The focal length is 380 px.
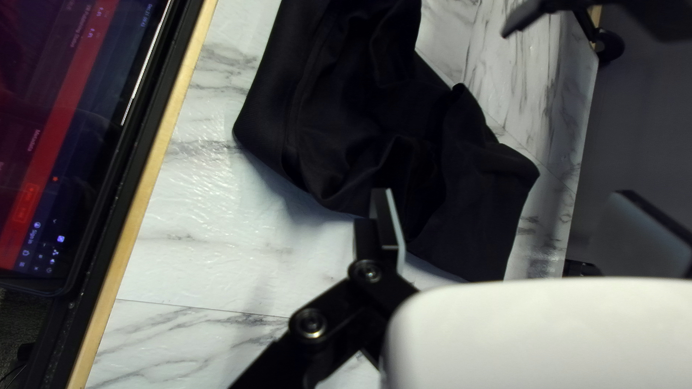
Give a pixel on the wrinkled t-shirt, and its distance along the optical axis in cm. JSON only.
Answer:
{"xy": [374, 123], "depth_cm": 35.5}

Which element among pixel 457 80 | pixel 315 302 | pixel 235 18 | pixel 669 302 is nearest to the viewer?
pixel 669 302

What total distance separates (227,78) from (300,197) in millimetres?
112

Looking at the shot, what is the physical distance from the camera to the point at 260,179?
30.1cm

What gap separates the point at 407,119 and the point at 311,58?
0.392ft

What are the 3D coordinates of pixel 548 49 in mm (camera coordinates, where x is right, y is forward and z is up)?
(364, 648, 252)

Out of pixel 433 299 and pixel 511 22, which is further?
pixel 511 22

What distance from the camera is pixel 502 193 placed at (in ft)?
1.561

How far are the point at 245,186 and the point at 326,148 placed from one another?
0.072 metres

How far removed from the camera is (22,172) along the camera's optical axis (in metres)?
0.209

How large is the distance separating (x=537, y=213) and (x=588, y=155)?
259mm

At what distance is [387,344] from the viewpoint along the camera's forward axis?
0.073m

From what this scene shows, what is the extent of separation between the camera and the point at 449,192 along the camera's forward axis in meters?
0.381

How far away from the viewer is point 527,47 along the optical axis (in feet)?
1.961

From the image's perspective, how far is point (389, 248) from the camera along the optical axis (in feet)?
0.362

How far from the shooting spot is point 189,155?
0.865 feet

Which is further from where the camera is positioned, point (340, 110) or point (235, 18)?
point (340, 110)

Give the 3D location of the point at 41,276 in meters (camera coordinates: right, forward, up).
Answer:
(-0.164, 0.213, -0.045)
